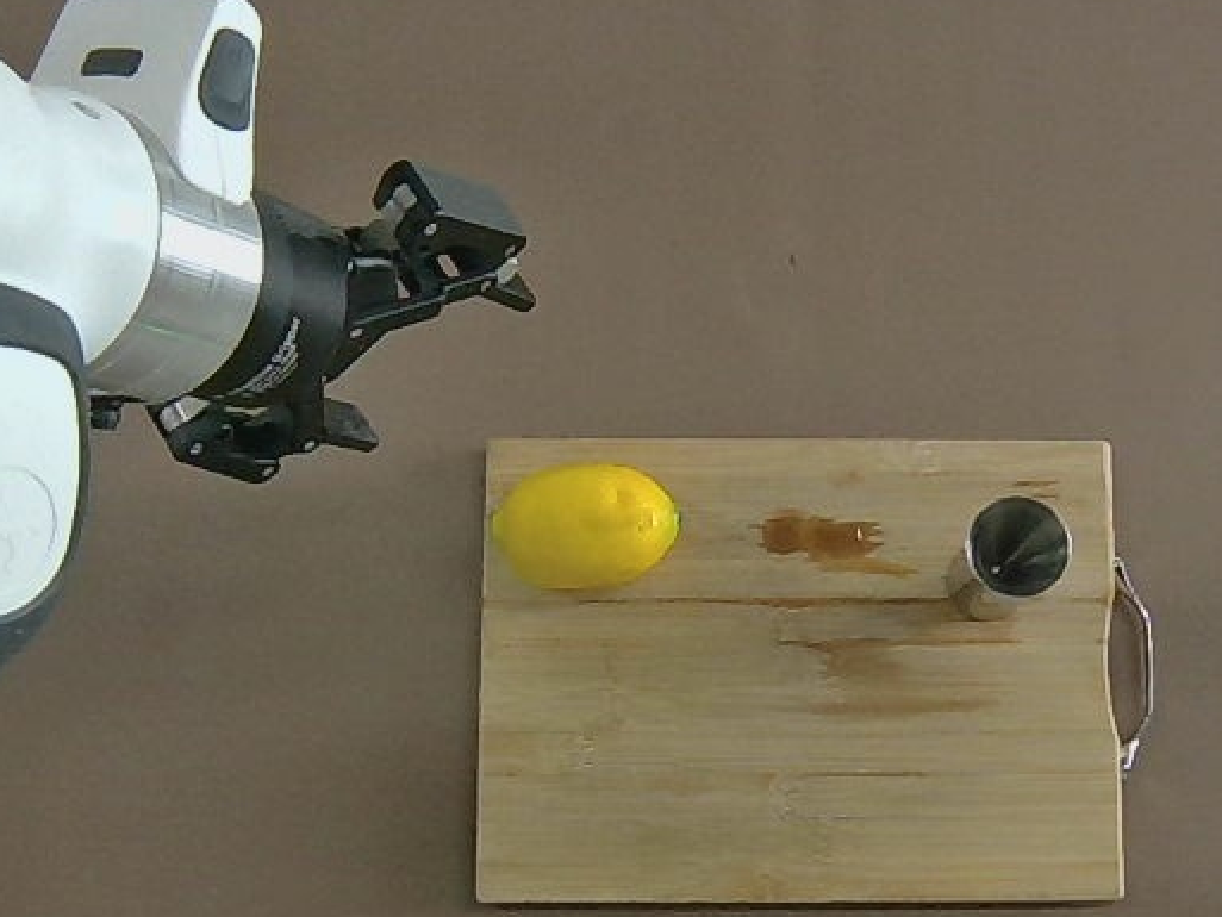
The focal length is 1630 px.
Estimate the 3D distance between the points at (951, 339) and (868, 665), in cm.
18.7
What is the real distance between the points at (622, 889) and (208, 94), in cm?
46.9
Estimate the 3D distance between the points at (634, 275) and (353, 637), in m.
0.25
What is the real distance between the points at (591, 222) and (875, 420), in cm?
19.3
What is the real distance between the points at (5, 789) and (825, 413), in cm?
47.5
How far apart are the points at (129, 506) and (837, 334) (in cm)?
39.4
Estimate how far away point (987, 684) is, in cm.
85.6
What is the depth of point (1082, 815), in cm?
84.9
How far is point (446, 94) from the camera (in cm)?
92.2
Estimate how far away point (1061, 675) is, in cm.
85.6
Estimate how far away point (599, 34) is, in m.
0.93
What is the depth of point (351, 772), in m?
0.86
